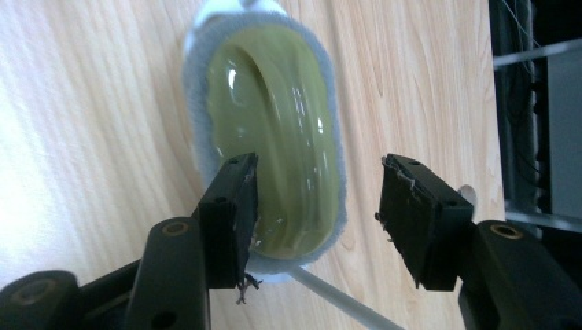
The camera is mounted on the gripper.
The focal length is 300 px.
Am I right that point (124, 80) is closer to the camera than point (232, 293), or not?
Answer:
Yep
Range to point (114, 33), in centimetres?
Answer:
Roughly 15.2 cm
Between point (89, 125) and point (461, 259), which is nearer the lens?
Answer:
Point (461, 259)
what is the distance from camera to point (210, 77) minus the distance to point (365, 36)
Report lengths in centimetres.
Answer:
Roughly -10.9 cm
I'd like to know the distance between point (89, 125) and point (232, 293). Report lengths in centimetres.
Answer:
Roughly 13.0 cm
